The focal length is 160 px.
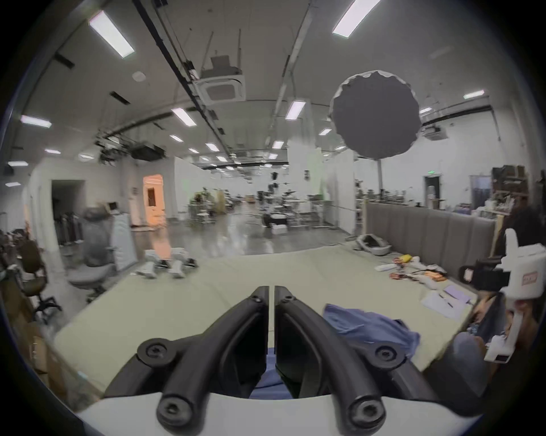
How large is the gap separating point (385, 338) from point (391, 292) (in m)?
0.29

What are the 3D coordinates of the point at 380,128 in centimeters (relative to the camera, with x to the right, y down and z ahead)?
(90.9, -76.7, 103.5)

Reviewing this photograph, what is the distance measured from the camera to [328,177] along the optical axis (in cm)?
409.8

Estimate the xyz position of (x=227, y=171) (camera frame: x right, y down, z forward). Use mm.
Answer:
(-2212, -2264, 7376)

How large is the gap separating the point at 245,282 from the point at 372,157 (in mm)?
1499

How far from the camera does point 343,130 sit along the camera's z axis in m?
1.19

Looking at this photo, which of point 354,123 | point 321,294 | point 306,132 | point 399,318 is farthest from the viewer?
point 306,132

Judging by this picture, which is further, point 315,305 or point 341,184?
point 341,184

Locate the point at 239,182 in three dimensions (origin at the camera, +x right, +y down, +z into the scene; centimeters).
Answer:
(-156.0, -171.7, 737.9)

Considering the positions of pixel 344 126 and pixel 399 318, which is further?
pixel 344 126

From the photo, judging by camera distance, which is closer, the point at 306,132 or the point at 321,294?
the point at 321,294

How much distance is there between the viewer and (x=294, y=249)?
2694mm

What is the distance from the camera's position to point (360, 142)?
1.21 metres

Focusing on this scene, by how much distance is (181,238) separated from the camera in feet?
12.61

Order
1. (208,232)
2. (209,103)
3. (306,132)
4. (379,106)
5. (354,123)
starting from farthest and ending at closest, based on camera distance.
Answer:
(306,132) → (208,232) → (209,103) → (354,123) → (379,106)

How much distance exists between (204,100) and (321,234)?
13.411ft

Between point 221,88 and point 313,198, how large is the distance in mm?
3450

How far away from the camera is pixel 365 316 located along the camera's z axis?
0.47 metres

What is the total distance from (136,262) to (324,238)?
3.57m

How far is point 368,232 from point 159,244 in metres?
4.19

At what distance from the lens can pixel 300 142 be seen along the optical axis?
20.069ft

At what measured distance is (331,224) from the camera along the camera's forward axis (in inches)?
166.42

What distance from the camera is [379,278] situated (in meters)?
0.70
